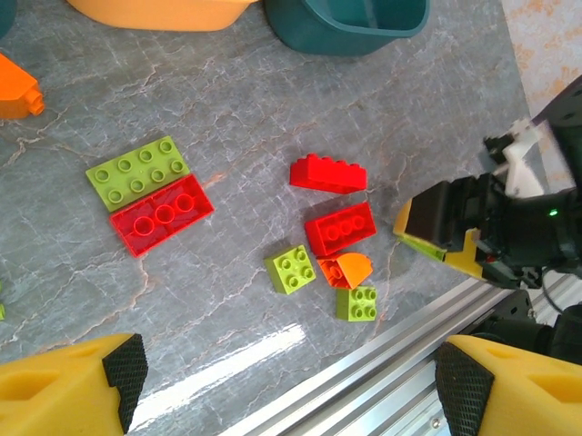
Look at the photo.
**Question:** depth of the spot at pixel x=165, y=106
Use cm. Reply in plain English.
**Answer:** The spot at pixel x=165, y=106 sits about 27.5 centimeters away.

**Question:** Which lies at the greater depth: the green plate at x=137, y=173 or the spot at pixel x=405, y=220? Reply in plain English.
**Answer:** My answer is the spot at pixel x=405, y=220.

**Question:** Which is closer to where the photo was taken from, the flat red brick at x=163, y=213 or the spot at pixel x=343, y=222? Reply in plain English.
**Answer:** The flat red brick at x=163, y=213 is nearer.

